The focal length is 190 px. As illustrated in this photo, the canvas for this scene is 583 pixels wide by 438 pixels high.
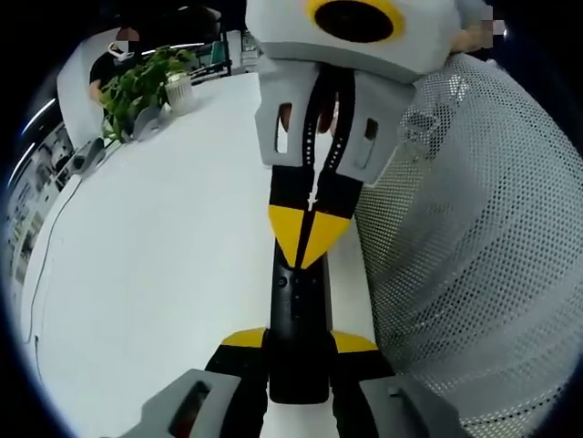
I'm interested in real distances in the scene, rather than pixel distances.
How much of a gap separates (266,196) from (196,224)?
8.1 cm

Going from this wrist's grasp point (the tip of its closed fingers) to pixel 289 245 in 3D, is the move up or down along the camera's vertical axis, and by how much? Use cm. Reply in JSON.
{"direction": "up", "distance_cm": 4.3}

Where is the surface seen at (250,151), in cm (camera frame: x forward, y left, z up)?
(25.9, 7.5, 12.1)

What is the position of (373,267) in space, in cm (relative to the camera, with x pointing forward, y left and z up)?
(16.7, -6.7, -3.1)

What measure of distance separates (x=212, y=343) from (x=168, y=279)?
0.074 metres

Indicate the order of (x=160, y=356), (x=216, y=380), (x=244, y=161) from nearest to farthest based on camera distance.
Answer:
(x=216, y=380), (x=160, y=356), (x=244, y=161)

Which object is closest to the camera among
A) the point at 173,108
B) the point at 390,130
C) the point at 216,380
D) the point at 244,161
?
the point at 216,380

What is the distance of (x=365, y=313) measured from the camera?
0.434 ft

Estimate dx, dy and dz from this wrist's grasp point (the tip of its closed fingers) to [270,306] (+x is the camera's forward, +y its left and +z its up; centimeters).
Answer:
(1.2, 2.1, -0.3)

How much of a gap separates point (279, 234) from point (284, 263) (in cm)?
3.3

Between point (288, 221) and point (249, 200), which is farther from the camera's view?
point (249, 200)

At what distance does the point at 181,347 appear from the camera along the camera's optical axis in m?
0.110

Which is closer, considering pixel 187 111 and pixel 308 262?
pixel 308 262

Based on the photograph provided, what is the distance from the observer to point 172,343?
0.363 feet

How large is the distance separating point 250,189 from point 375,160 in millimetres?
155

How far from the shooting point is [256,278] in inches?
5.87

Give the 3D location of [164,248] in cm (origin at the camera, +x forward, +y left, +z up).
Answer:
(16.1, 14.1, -1.5)

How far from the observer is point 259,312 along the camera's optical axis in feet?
0.437

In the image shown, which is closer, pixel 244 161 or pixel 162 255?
pixel 162 255

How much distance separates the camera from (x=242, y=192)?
20.6 cm

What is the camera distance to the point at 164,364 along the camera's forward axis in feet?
0.323

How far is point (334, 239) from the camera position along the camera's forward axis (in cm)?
11.2

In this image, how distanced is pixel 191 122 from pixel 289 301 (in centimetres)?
48.2

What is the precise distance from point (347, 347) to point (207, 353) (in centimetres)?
10.3

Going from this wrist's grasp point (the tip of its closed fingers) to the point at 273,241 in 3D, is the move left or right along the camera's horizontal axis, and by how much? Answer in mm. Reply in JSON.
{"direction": "left", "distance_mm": 22}

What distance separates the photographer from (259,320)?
0.425 feet

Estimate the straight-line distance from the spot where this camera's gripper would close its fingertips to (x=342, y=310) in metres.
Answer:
0.036
